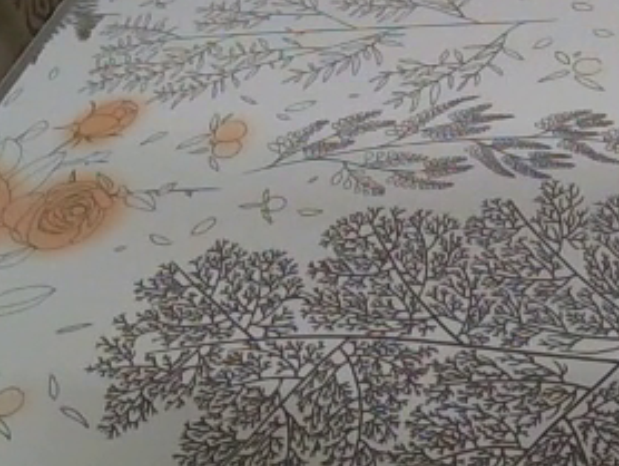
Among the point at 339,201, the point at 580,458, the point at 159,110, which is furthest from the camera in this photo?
the point at 159,110

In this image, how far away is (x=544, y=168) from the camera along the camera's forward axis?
0.224 meters

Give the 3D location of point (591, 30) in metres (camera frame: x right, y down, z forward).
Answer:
(0.086, -0.062, 0.256)

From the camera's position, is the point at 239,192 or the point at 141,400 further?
the point at 239,192

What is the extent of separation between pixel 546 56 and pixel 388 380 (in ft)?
0.383

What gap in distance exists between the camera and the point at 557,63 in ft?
0.819

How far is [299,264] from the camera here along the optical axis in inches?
8.82

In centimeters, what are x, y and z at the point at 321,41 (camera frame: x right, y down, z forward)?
(0.4, -6.3, 28.6)

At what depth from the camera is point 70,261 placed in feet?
0.809

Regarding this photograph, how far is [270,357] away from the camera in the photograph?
0.679 ft

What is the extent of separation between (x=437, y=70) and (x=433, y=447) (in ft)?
0.408

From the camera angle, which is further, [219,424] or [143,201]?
[143,201]

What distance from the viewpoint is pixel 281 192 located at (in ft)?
0.797

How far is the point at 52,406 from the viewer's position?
8.45 inches

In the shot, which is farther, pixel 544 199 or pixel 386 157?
pixel 386 157

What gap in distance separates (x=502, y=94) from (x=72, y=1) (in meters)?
0.184

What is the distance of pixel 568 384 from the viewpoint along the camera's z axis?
0.181 meters

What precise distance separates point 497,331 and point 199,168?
0.107 m

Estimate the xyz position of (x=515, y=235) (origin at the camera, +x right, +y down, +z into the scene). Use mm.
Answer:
(51, 1, 212)

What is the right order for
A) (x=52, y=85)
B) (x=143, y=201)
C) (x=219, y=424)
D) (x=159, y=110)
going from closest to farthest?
(x=219, y=424), (x=143, y=201), (x=159, y=110), (x=52, y=85)

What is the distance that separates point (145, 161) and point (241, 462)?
109 mm

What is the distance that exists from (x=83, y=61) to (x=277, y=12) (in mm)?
70

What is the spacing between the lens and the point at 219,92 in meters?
0.281
